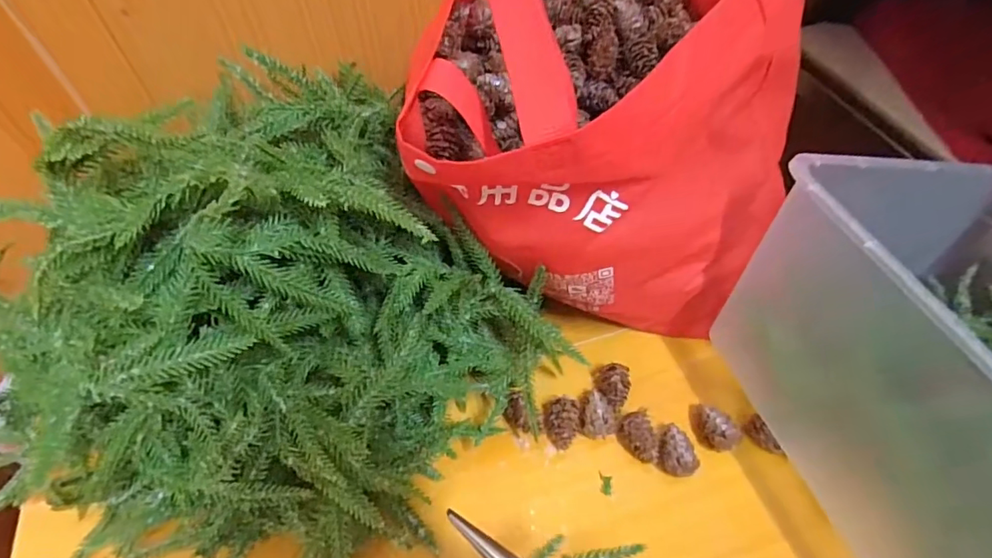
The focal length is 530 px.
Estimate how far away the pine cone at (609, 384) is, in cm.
39.6
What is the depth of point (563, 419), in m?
0.370
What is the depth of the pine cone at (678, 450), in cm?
36.6
